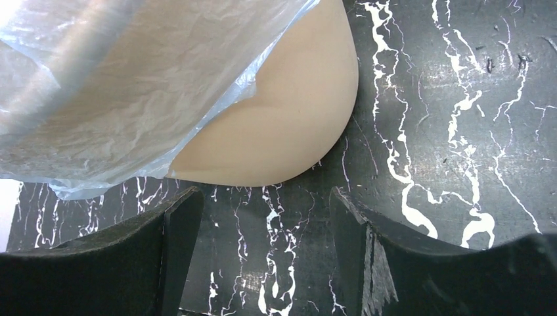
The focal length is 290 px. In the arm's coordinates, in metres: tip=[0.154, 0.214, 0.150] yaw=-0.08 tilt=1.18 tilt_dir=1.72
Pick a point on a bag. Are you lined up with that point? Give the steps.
Bag: at (124, 70)
Where the gripper would land, going straight down: (340, 210)
Offset right in the picture ≈ -0.005 m
Offset up in the picture ≈ 0.032 m
Picture right, in the arm's axes = (cos(yaw), sin(yaw)) = (cos(-0.08), sin(-0.08)) = (0.997, -0.080)
Picture up, in the arm's axes = (-sin(yaw), cos(yaw)) = (0.080, 0.997)
Move = offset right * picture right + offset up * picture up = -0.005 * (0.997, -0.080) + 0.032 * (0.080, 0.997) = (-0.002, 0.032) m
New position = tip + move = (0.154, 0.214) + (-0.002, 0.032) = (0.152, 0.246) m
Length of the move = sqrt((-0.002)^2 + 0.032^2) = 0.032 m
Lined up (within 0.02 m)? 0.032 >= 0.02, so no
